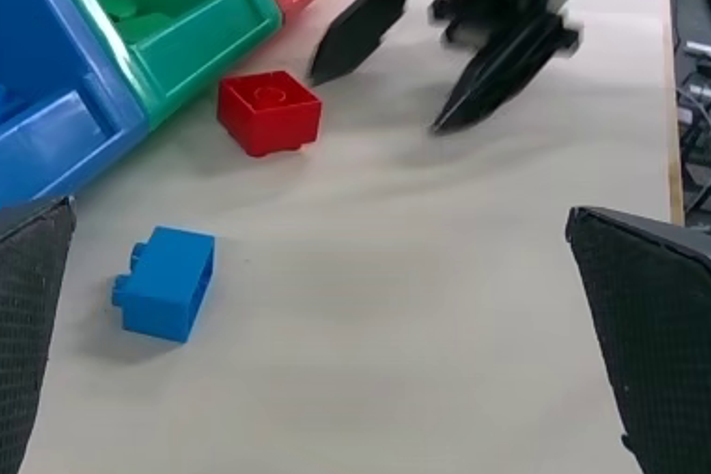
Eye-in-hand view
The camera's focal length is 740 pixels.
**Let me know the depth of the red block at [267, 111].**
28.2 cm.

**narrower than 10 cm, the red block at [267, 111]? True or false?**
True.

